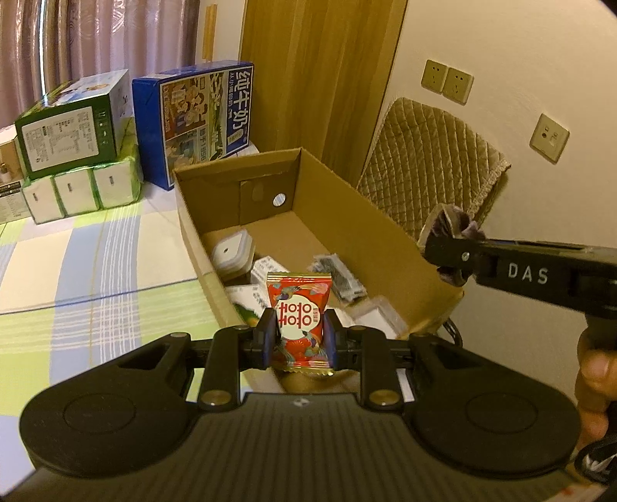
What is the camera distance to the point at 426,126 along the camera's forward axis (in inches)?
27.33

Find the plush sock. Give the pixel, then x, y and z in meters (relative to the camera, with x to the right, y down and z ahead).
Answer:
(453,222), at (0.100, -0.015, 0.171)

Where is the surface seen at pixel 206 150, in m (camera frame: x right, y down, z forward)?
(-0.206, -0.206, 0.586)

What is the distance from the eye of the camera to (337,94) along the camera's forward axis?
0.785m

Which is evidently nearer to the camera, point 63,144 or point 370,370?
point 370,370

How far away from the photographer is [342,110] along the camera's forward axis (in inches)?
32.82

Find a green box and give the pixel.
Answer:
(73, 123)

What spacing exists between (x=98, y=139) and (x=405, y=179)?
2.521ft

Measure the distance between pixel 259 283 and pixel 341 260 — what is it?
0.485 feet

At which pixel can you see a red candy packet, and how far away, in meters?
[300,313], 0.155 meters

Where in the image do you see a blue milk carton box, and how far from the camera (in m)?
[200, 120], 0.523 m

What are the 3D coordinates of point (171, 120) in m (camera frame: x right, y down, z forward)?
(-0.237, -0.228, 0.457)

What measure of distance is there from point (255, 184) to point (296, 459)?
43.2 centimetres

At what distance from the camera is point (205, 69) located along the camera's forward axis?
1.537ft

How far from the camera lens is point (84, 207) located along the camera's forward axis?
1.443ft

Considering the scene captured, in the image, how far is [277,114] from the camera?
74.7 centimetres

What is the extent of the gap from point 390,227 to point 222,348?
0.290m

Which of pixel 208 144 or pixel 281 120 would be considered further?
pixel 281 120

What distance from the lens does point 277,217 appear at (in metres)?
0.517

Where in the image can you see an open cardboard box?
(348,216)

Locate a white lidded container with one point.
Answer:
[231,254]

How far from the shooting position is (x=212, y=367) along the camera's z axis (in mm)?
74

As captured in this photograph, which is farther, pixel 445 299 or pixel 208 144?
pixel 208 144
